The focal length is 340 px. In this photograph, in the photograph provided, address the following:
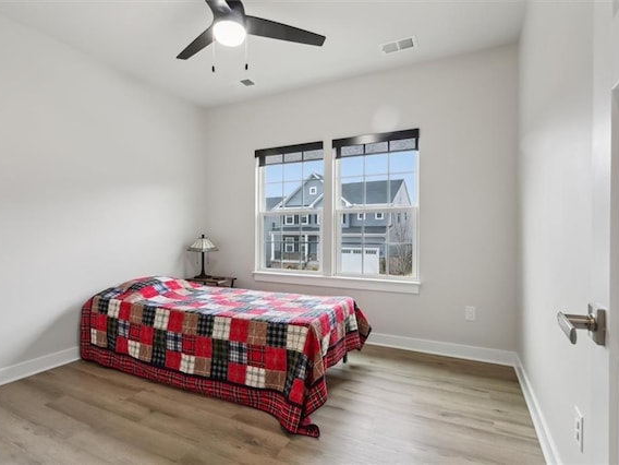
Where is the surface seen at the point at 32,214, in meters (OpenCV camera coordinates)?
(-2.26, -0.15, 2.67)

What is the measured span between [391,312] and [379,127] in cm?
188

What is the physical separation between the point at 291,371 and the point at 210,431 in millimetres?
567

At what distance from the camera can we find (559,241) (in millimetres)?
1645

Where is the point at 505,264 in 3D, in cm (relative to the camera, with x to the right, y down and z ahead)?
(171, 28, 301)

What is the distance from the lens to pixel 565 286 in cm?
154

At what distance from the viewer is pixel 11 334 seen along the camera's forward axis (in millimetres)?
2559

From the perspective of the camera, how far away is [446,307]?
3.21m

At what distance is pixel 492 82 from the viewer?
3031 mm

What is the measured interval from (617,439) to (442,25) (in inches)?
115

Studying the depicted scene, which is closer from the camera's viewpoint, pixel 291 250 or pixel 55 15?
pixel 55 15

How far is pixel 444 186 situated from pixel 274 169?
6.45 feet

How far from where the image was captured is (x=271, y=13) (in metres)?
2.51

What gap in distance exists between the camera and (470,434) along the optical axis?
1957mm

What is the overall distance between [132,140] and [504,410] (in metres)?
3.98

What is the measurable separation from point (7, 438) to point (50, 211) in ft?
5.64

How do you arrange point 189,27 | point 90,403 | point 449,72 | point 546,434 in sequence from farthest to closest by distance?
point 449,72 > point 189,27 > point 90,403 > point 546,434

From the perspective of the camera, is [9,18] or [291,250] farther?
[291,250]

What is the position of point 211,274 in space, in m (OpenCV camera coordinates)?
(-1.30, 0.56, 4.42)

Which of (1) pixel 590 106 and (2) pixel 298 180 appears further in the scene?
(2) pixel 298 180

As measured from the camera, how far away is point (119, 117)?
3358 millimetres

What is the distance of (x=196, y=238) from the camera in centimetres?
433

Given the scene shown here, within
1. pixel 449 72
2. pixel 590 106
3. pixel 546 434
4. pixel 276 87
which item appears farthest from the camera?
pixel 276 87
